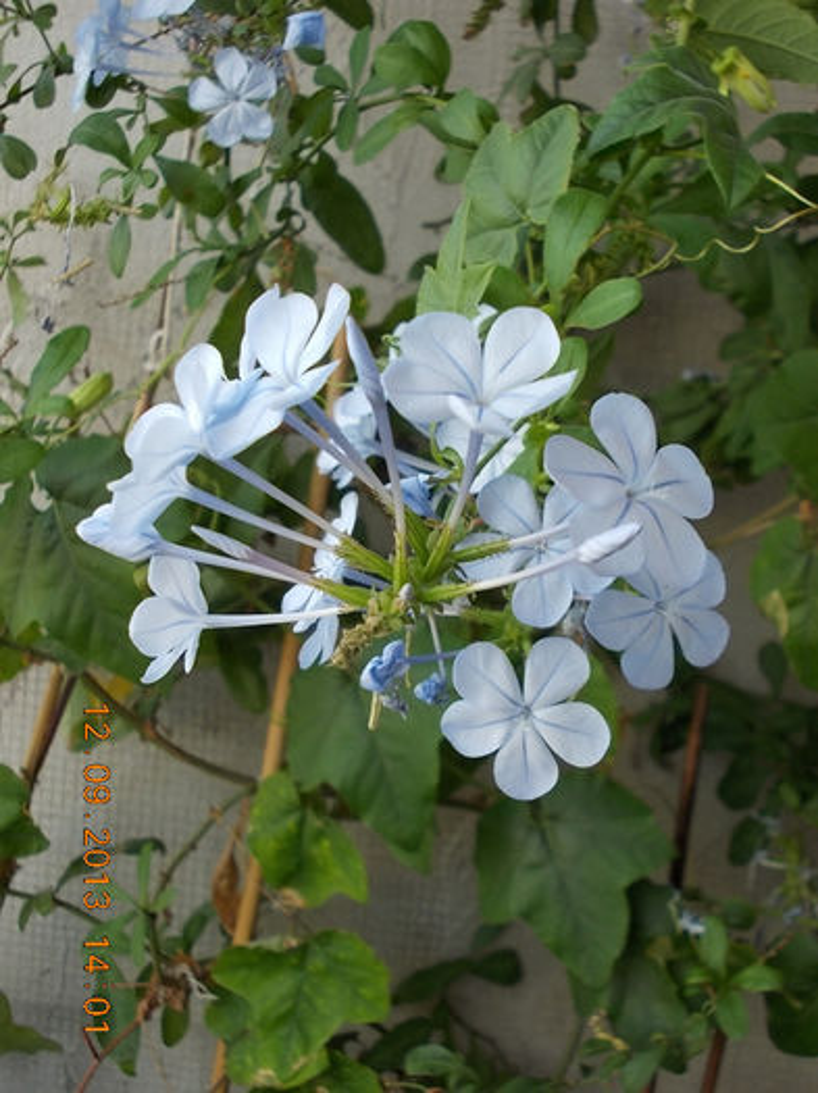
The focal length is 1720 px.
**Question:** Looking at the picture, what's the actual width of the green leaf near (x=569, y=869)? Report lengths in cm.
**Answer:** 5 centimeters.

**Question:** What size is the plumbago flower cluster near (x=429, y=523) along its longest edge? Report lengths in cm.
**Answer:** 10 centimeters.

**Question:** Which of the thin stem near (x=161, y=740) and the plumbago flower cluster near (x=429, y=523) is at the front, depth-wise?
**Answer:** The plumbago flower cluster.

